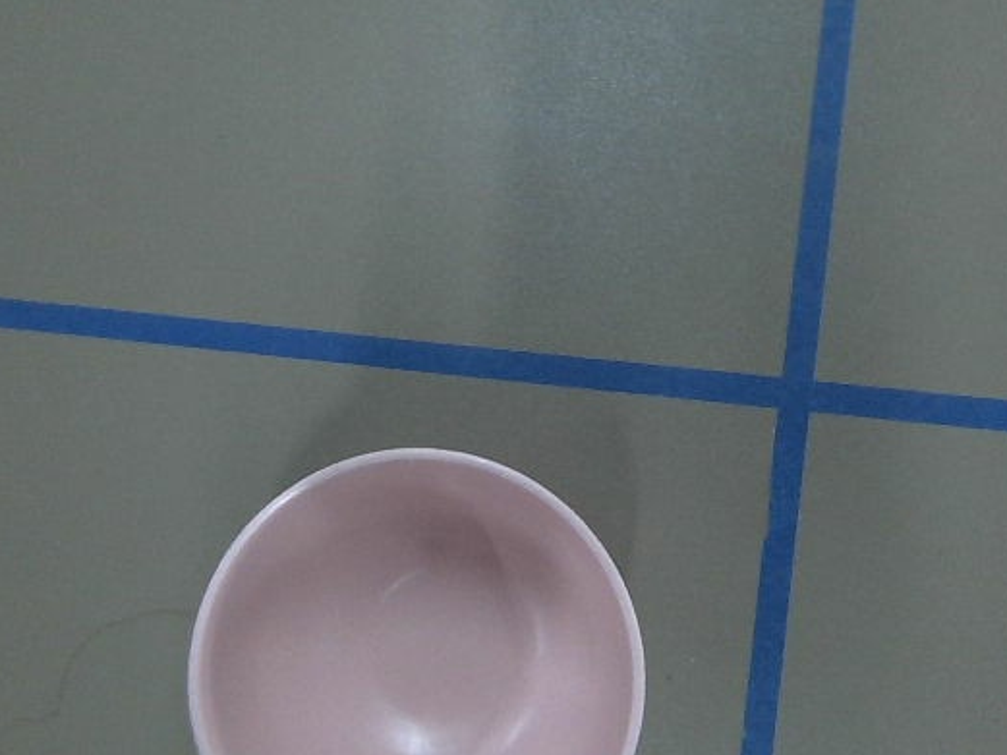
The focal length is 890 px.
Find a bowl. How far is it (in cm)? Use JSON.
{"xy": [416, 688], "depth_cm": 29.2}
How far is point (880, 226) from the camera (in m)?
0.29
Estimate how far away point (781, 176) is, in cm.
29.4
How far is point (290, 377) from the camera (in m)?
0.30
